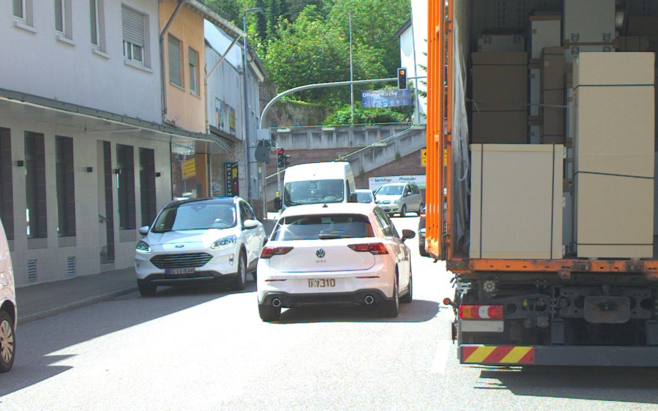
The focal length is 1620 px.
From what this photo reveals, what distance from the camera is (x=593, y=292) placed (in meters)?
13.2

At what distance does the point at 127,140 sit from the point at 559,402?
79.5 ft

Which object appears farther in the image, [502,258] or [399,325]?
[399,325]

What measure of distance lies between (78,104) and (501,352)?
1617cm

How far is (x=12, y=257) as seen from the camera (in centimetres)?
1583

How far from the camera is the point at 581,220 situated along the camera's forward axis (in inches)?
527

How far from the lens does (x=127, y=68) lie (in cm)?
3584

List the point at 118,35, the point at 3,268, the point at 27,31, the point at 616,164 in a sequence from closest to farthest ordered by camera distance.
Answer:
1. the point at 616,164
2. the point at 3,268
3. the point at 27,31
4. the point at 118,35

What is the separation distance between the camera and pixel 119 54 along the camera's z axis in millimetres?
35016

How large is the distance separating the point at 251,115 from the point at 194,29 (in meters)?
16.5

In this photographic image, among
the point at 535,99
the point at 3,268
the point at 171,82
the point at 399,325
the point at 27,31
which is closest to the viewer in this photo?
the point at 3,268

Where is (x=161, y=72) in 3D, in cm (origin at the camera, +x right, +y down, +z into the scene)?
(-402, -316, 3878)

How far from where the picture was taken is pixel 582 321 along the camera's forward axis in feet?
43.3

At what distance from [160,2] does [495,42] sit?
21721 mm

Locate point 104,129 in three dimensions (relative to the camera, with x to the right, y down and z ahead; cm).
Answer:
(-468, -158, 3367)

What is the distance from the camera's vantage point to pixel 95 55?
110ft

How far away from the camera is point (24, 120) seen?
94.7 ft

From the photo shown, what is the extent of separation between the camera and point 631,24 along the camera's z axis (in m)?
17.5

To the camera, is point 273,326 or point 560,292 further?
point 273,326

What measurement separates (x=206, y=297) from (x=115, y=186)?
956cm

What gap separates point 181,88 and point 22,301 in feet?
83.0

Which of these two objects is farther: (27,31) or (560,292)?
(27,31)

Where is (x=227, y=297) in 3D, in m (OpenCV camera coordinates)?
(-1.65, 1.49, 26.26)
